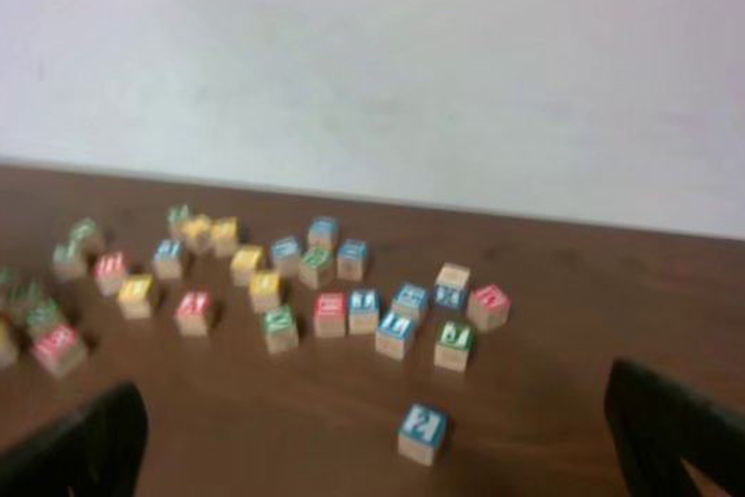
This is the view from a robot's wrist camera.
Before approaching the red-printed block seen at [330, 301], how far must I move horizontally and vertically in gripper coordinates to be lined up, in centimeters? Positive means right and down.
[-3.4, 17.8]
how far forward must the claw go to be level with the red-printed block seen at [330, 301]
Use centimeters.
32.8
